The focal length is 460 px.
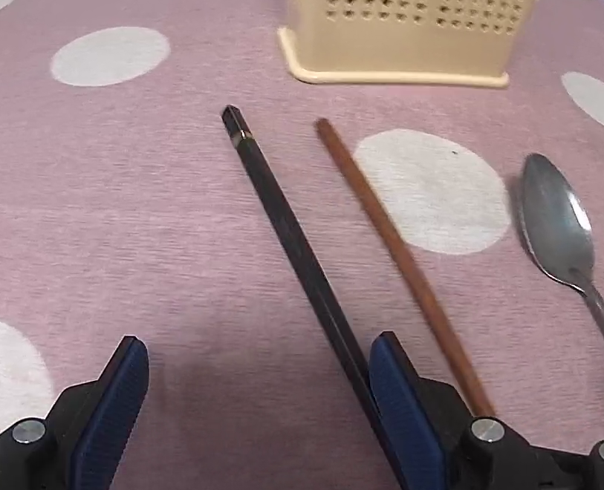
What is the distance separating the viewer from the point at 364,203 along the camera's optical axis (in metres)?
0.170

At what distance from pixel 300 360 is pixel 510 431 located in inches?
2.78

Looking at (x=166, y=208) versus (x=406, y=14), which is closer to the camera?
(x=166, y=208)

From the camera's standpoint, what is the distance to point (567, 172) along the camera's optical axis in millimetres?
200

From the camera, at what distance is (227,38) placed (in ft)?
0.798

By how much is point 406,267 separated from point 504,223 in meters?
0.054

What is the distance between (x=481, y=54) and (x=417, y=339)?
0.546ft

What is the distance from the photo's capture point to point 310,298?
0.146 m

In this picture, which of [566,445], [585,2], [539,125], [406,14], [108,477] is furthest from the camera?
[585,2]

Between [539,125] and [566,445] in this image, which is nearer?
[566,445]

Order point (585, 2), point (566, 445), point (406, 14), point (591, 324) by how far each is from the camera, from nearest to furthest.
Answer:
point (566, 445) → point (591, 324) → point (406, 14) → point (585, 2)

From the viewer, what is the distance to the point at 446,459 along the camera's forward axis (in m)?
0.074

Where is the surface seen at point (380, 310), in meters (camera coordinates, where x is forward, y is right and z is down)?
(0.147, 0.026, 0.021)

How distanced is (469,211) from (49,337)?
0.533 feet

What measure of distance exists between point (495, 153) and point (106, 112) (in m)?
0.186

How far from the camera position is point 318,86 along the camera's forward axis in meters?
0.219

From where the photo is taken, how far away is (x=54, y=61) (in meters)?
0.222

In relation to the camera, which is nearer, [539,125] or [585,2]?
[539,125]

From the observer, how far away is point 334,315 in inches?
5.59

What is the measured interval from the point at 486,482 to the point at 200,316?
0.323 feet

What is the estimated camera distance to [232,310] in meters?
0.142

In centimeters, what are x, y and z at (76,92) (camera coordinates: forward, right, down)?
(20.4, -11.4, -7.8)

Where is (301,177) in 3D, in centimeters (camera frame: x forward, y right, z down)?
(17.9, 0.0, -2.6)
